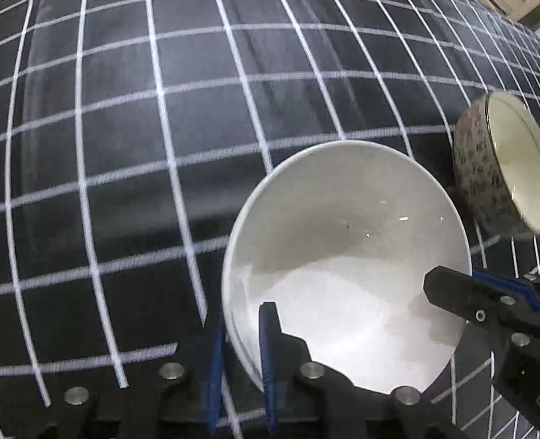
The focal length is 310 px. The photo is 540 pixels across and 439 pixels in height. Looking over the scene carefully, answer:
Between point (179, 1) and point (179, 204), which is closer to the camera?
point (179, 204)

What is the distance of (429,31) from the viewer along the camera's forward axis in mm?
246

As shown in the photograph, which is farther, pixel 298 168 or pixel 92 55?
pixel 92 55

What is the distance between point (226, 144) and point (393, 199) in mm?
96

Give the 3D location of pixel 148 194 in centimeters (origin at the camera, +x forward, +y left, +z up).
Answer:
(15.7, 6.5, 1.4)

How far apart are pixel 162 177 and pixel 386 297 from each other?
0.461ft

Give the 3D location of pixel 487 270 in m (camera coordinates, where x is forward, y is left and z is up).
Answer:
(0.204, -0.177, -0.039)

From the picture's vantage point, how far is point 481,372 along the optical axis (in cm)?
19.0

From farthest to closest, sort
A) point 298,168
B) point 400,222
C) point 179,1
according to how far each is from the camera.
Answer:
point 179,1, point 400,222, point 298,168

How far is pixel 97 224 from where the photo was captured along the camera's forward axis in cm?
14.7

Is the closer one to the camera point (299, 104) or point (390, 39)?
point (299, 104)

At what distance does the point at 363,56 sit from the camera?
0.21 meters

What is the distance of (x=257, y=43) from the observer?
19.1 cm

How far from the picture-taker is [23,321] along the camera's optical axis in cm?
12.6

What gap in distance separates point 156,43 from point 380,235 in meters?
0.19

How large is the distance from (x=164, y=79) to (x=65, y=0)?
0.447ft

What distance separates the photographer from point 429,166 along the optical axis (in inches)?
8.12

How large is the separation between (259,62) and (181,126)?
71mm

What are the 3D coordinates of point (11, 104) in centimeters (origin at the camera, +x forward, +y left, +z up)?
(14.3, 16.9, 8.0)

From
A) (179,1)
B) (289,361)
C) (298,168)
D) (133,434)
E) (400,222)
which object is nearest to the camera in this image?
(133,434)

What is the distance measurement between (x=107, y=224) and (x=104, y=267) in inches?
0.90

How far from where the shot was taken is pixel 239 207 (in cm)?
16.7

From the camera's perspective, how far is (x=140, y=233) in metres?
0.15
